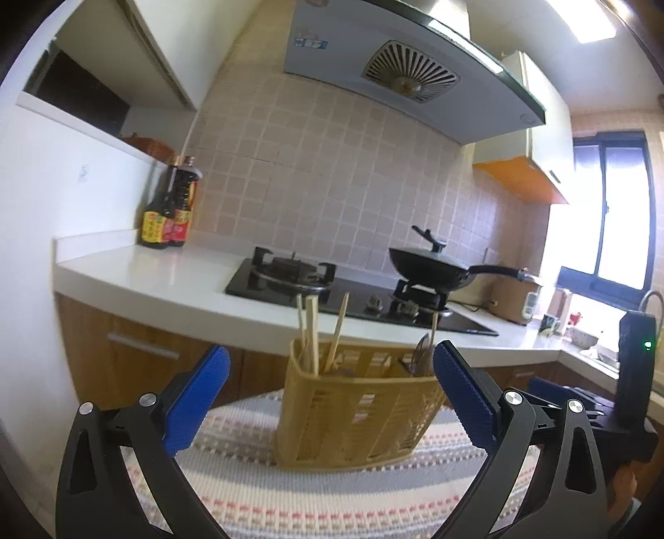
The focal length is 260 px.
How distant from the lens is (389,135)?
36.63 inches

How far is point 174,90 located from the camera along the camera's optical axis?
53.5cm

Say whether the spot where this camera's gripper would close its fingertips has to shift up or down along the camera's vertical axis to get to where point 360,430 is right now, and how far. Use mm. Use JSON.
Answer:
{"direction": "down", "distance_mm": 123}

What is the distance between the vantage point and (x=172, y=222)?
61.1 cm

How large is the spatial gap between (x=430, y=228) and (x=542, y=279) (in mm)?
800

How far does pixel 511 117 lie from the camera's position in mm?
626

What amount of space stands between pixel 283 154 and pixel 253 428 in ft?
2.850

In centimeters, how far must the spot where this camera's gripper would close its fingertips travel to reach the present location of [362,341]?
27.8

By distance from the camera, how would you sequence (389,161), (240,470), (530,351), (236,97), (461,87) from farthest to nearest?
(389,161), (236,97), (461,87), (530,351), (240,470)

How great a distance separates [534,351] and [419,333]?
1.462 feet

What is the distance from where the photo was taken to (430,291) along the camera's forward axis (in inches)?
30.52

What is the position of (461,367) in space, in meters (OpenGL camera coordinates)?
(0.051, -0.036, -0.086)

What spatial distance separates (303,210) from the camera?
3.010 feet

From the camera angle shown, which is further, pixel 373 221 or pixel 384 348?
pixel 373 221

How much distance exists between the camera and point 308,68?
2.420ft

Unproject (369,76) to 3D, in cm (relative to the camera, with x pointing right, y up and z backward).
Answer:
(14.3, 76.7, -75.9)

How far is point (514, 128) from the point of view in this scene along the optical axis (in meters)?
0.677

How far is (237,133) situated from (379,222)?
0.659 m

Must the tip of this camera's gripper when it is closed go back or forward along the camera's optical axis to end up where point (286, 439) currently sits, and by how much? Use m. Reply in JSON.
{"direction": "forward", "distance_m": 0.083}

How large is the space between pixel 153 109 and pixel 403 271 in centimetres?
111.8

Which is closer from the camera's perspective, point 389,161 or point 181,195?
point 181,195

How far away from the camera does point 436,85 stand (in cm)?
66.8

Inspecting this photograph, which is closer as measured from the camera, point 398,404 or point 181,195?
point 398,404

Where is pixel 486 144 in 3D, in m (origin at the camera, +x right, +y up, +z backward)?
(0.750, 0.640, -0.955)

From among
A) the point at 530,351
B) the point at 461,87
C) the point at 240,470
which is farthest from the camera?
the point at 461,87

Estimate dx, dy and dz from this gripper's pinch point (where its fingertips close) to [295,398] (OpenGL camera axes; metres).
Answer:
(-0.031, -0.071, -0.070)

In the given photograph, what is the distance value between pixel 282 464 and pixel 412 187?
41.36 inches
